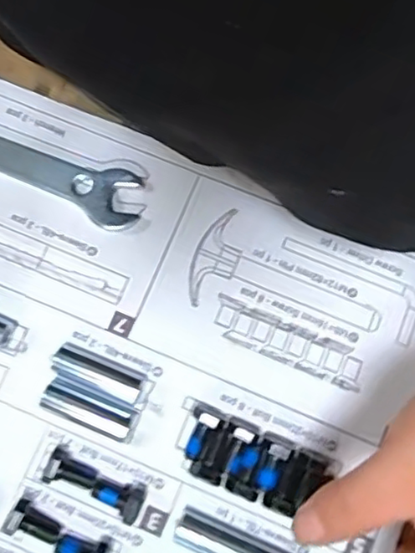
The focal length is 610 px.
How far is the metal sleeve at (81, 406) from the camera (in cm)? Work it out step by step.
Endpoints: (44, 390), (130, 432)
True size ≈ 5.0 cm
Size in pixels = √((130 - 44)² + (432 - 390)²) = 96 px
Distance = focal length × true size / size in pixels = 610 × 5.0 / 96 = 31.8 cm
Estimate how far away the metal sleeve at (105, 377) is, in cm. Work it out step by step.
Endpoints: (57, 350), (141, 392)
True size ≈ 4.9 cm
Size in pixels = √((141 - 57)² + (392 - 350)²) = 94 px
Distance = focal length × true size / size in pixels = 610 × 4.9 / 94 = 31.8 cm
